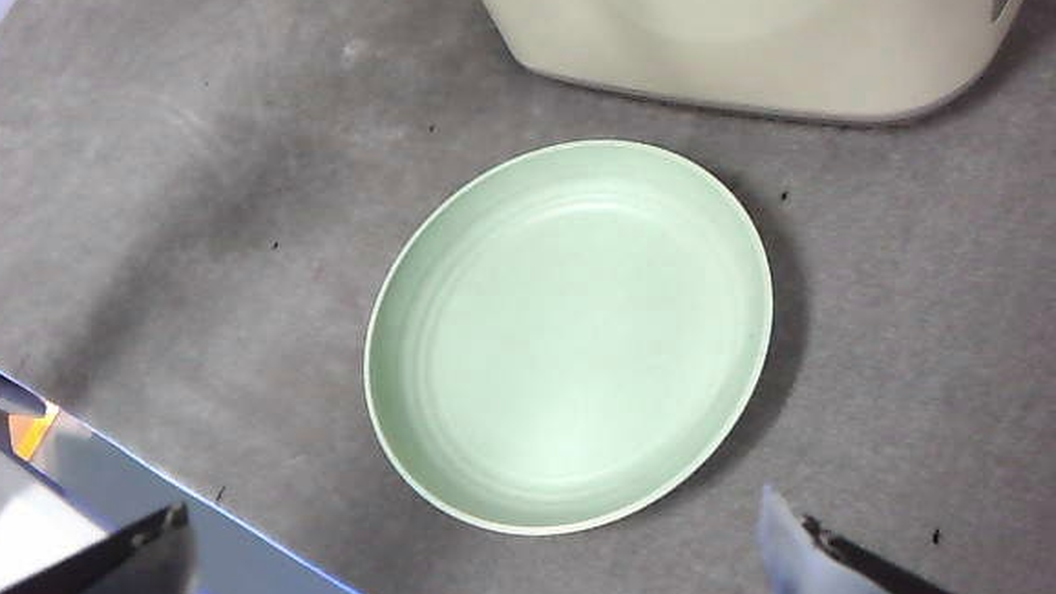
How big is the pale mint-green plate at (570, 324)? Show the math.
Actual size ≈ 19.8 cm
Opposite edges: (416, 489), (720, 184)
Size in pixels = √((720 - 416)² + (489 - 184)²) = 431 px
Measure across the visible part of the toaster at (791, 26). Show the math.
Actual size ≈ 23.3 cm
Opposite edges: (497, 26), (1009, 26)
Size in pixels = 1009 - 497 = 512 px
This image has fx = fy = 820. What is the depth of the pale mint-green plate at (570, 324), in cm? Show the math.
Distance = focal length · actual size / size in pixels = 820 · 19.8 / 431 = 37.7 cm
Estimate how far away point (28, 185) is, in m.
0.66
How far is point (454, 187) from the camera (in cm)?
47.3
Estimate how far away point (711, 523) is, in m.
0.34
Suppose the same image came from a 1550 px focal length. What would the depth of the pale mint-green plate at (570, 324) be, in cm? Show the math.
Distance = focal length · actual size / size in pixels = 1550 · 19.8 / 431 = 71.2 cm
